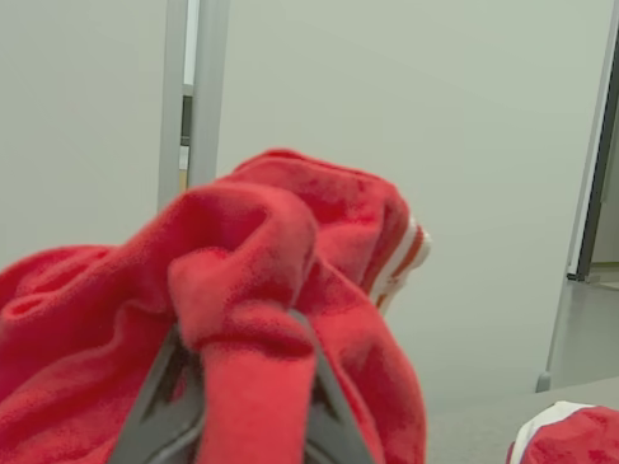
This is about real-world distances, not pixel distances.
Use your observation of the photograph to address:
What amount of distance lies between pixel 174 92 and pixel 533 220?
85.9cm

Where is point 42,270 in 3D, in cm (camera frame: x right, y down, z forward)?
(-4.6, 0.6, 10.1)

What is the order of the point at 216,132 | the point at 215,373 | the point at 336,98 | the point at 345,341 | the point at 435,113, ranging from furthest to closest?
the point at 435,113 > the point at 336,98 > the point at 216,132 > the point at 345,341 > the point at 215,373

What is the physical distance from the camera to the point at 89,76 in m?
0.73

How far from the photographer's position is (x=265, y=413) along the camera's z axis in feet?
0.23

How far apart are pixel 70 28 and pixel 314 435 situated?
736 millimetres

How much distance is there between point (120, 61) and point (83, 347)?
2.372 feet

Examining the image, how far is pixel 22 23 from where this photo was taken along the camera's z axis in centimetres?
67.0

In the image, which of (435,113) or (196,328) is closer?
(196,328)

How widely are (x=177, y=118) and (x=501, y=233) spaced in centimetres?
75.2

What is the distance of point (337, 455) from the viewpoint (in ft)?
0.23

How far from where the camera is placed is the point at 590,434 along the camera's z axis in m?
0.50

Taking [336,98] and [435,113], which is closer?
[336,98]

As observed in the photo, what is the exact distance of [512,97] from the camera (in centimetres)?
125.6

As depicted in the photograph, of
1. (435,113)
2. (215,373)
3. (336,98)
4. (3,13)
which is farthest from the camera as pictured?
(435,113)

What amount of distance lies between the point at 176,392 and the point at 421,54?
3.500 ft

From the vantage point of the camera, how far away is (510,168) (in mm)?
1288

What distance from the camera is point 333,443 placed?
73mm

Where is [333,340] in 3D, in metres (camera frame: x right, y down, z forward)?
(0.004, 0.017, 0.099)

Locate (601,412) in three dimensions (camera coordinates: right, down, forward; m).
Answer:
(0.231, 0.144, 0.515)

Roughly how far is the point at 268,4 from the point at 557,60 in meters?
0.71

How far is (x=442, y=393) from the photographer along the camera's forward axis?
1256 mm

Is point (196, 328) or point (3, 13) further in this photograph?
point (3, 13)
